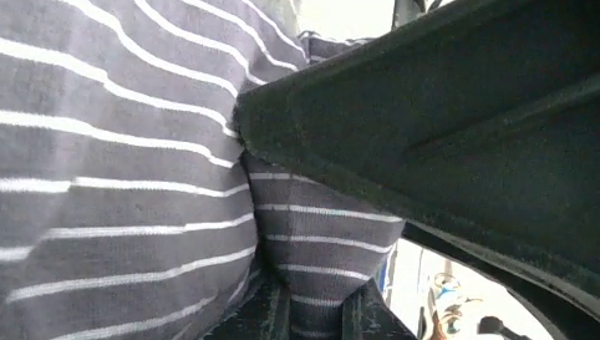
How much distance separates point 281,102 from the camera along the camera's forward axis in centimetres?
10.4

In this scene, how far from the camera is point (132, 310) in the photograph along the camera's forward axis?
8.3 cm

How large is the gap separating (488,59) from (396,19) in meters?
0.272

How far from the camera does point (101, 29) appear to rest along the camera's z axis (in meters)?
0.071

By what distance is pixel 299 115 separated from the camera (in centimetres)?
10.2

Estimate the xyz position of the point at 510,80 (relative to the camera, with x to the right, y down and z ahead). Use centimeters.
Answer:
(3.8, -1.6, 9.5)

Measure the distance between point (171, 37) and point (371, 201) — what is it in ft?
0.145

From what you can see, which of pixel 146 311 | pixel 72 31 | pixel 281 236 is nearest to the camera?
pixel 72 31

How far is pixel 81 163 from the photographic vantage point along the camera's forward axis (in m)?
0.070

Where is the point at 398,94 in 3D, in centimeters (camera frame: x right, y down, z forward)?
(1.8, -1.4, 9.9)

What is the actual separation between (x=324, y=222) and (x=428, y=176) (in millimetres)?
29

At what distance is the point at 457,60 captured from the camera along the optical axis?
0.097 meters

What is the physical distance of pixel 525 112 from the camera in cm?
9.3

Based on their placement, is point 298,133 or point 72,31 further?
point 298,133

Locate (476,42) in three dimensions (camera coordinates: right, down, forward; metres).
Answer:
(0.032, -0.023, 0.096)

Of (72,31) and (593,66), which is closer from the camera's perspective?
(72,31)

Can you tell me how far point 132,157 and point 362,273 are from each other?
61mm

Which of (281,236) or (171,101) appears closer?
(171,101)

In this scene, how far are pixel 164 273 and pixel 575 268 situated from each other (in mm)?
71

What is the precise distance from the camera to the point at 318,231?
11.8 cm

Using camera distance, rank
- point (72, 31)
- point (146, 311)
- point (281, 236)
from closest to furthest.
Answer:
1. point (72, 31)
2. point (146, 311)
3. point (281, 236)

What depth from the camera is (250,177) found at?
0.119 meters
